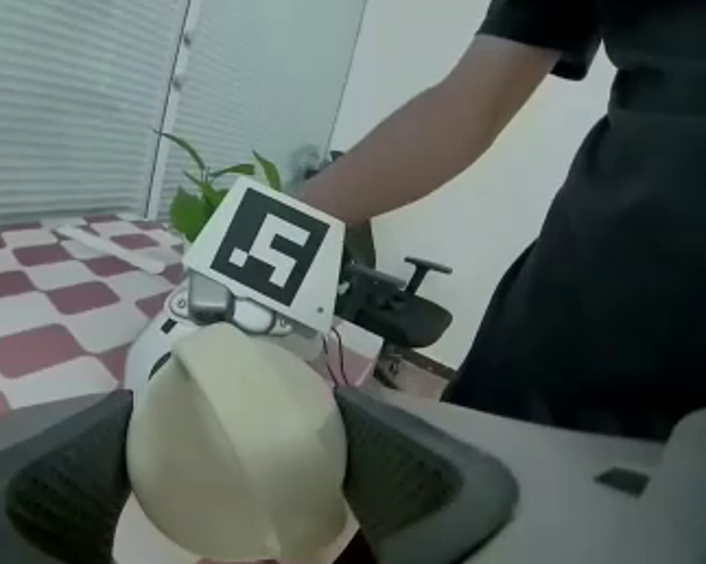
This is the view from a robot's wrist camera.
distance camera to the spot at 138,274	41 cm
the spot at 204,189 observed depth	35 cm
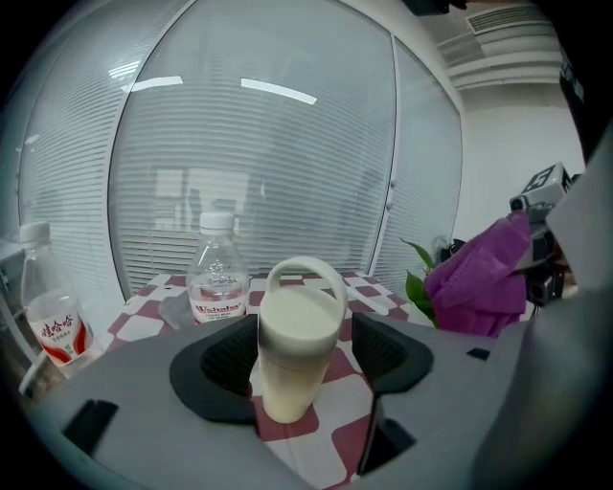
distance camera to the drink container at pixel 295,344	6 cm
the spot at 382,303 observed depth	41 cm
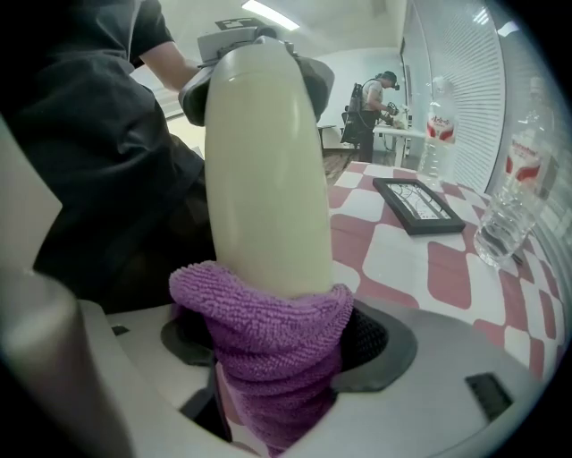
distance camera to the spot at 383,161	209 cm
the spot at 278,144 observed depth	6 cm
